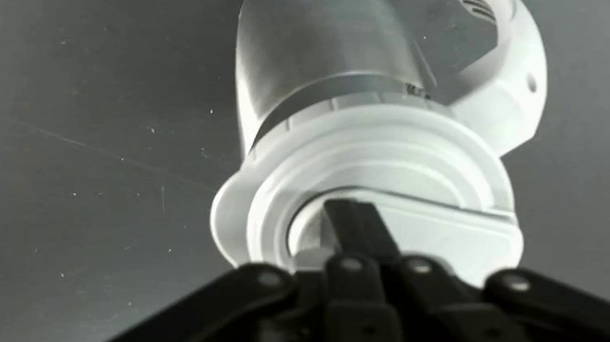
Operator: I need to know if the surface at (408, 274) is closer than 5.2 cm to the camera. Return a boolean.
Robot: False
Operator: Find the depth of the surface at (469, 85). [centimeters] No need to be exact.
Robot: About 20 cm.
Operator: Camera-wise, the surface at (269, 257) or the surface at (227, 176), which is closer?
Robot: The surface at (269, 257).
